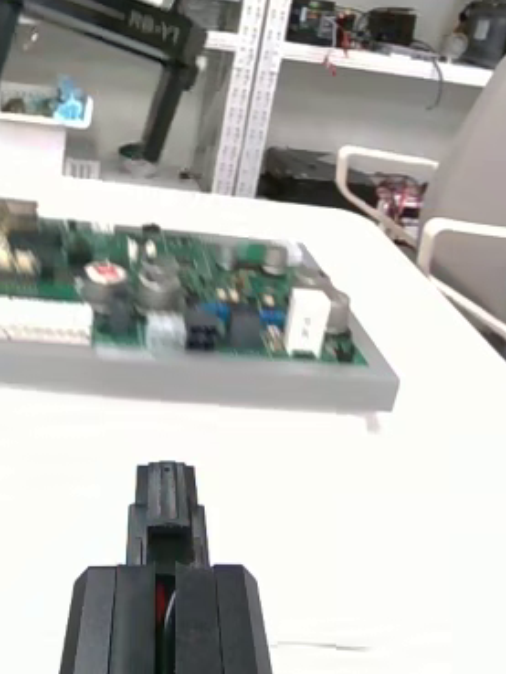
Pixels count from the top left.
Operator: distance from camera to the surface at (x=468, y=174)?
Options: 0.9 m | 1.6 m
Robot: 1.6 m
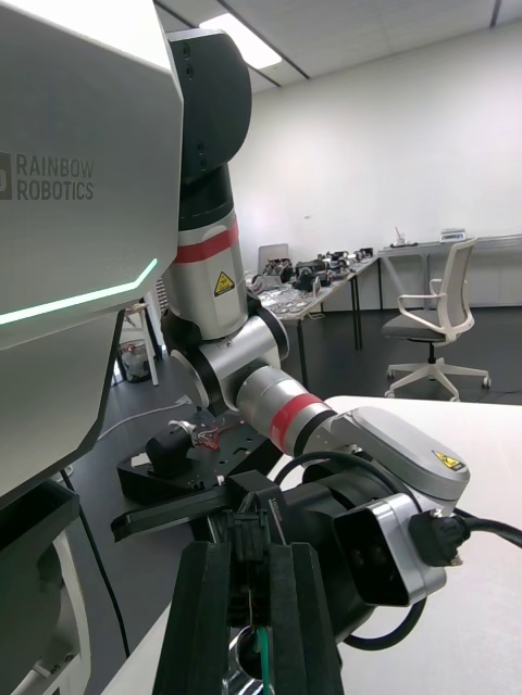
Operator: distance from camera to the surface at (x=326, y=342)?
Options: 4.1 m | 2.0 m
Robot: 4.1 m
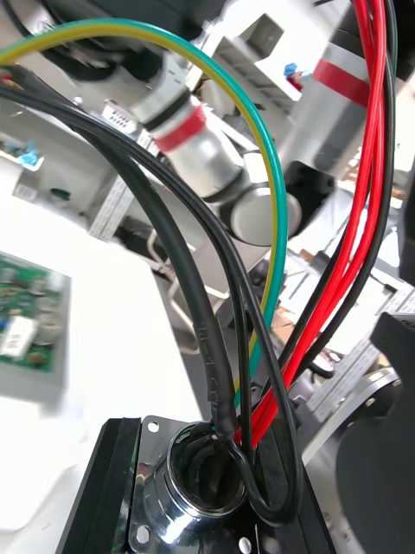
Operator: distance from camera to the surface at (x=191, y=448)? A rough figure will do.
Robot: 0.1 m
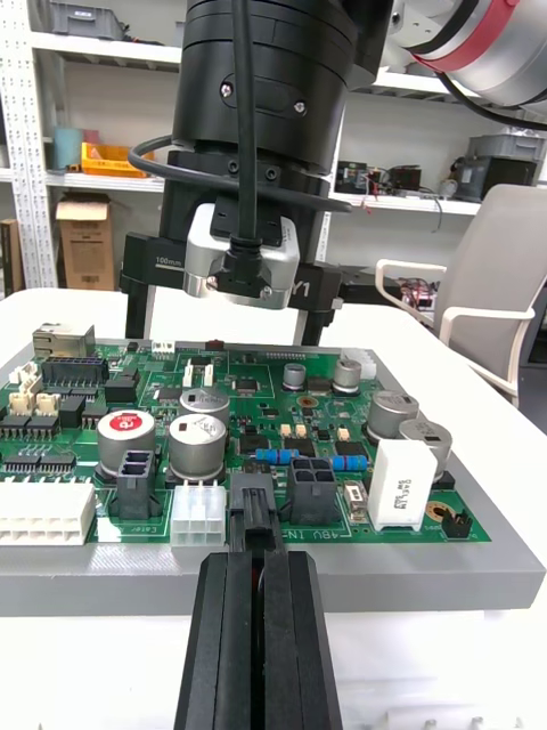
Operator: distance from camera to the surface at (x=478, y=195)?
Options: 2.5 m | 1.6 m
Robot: 2.5 m
